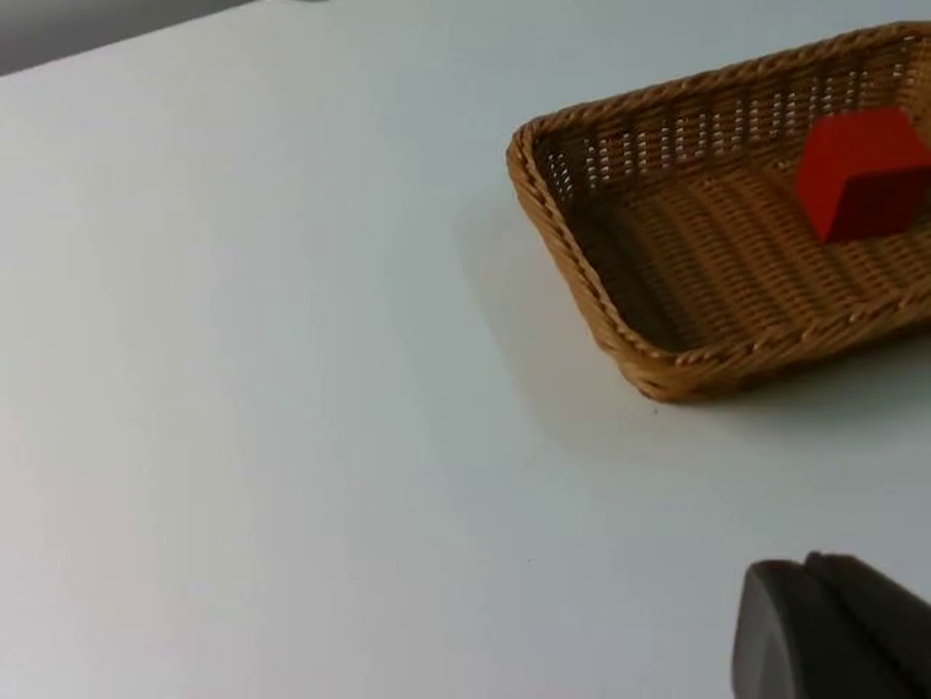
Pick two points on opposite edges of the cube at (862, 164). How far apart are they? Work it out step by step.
Real size ≈ 7.0 cm
Opposite edges: (854, 113), (874, 235)
Size in the image = √((874 - 854)² + (235 - 113)²) = 124 px
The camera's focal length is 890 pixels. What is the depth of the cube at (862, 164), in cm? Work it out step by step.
Depth = focal length × real size / size in the image = 890 × 7.0 / 124 = 50.2 cm
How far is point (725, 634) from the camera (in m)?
0.392
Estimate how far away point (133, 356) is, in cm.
50.7
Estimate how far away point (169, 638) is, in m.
0.406
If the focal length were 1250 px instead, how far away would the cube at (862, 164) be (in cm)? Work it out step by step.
Depth = focal length × real size / size in the image = 1250 × 7.0 / 124 = 70.6 cm
